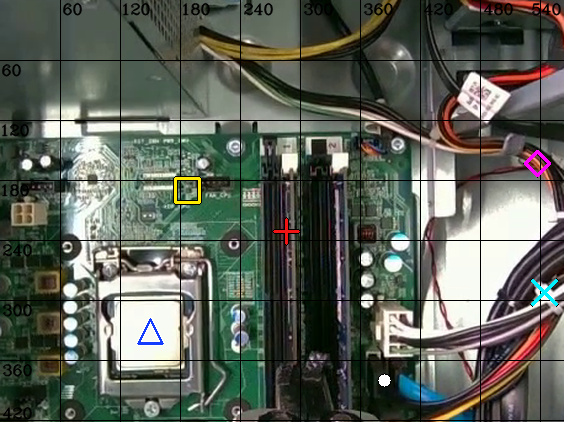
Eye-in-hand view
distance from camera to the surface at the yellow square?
22 cm or so.
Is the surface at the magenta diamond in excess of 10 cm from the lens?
Yes.
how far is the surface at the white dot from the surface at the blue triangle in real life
Roughly 10 cm in a straight line.
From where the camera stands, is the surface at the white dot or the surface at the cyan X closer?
The surface at the cyan X, it seems.
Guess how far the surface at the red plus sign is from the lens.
That's 22 cm.
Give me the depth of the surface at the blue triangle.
Roughly 22 cm.
